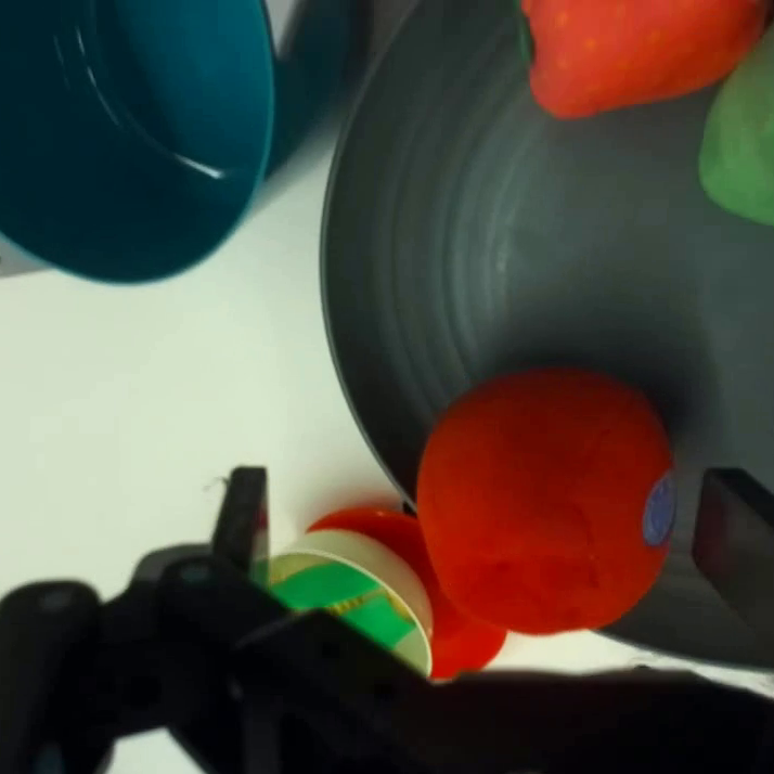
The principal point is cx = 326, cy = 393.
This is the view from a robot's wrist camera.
[request] Relative to the camera, where is the round orange-red toy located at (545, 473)? Axes are x right, y down, z forward; units are cm.
[reply] (5.9, 2.1, 21.2)
